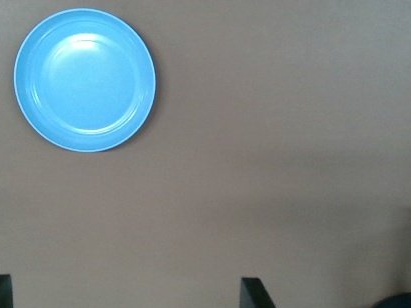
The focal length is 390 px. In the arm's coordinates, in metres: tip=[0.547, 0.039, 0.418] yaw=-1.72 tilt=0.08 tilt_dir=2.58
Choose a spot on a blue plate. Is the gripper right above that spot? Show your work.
Blue plate: at (84, 78)
Going straight down, the gripper lands at: (154, 132)
Gap right in the picture ≈ -0.099 m
Gap up in the picture ≈ 0.081 m
Picture right, in the arm's axes = (cos(yaw), sin(yaw)) = (cos(-1.72), sin(-1.72)) = (-0.149, -0.989)
Picture up, in the arm's axes = (-sin(yaw), cos(yaw)) = (0.989, -0.149)
Move = gap right * picture right + gap up * picture up = -0.099 * (-0.149, -0.989) + 0.081 * (0.989, -0.149) = (0.095, 0.086) m
Goal = tip + move = (0.547, 0.039) + (0.095, 0.086) = (0.642, 0.125) m
Distance to move = sqrt(0.095^2 + 0.086^2) = 0.128 m
Lined up (within 0.02 m)? 0.128 >= 0.02, so no
